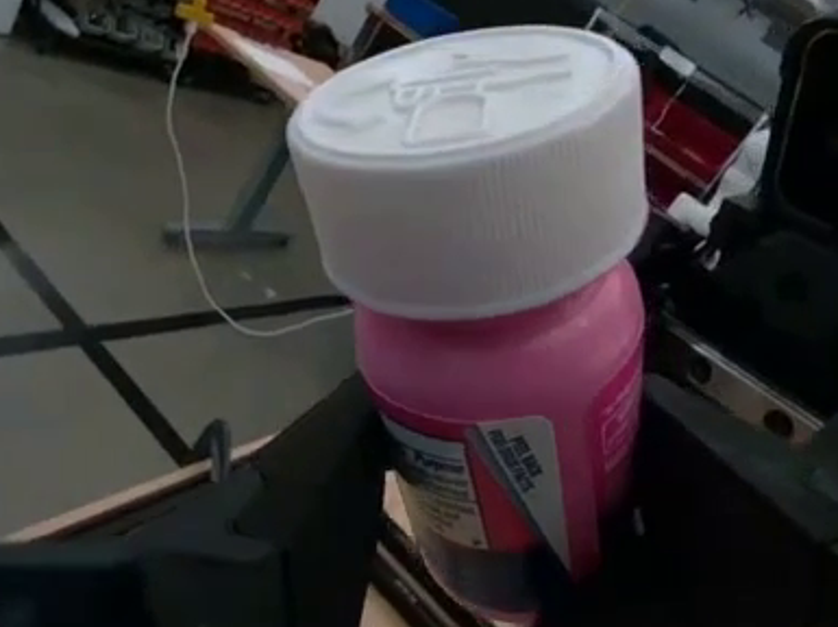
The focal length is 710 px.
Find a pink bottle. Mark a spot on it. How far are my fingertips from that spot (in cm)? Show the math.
Where the fingertips would meet: pixel (512, 413), depth ~ 11.0 cm
Pink bottle: pixel (469, 155), depth ~ 6.5 cm
Ahead = object depth - fingertip depth = 6.5 - 11.0 = -4.5 cm
Right of the fingertips ~ -0.8 cm
Down from the fingertips ~ -3.1 cm
Distance = sqrt(ahead**2 + right**2 + down**2) = sqrt((-4.5)**2 + (-0.8)**2 + (-3.1)**2) = 5.5 cm
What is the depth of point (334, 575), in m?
0.075
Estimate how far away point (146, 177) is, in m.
3.043
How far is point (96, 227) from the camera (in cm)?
251.5
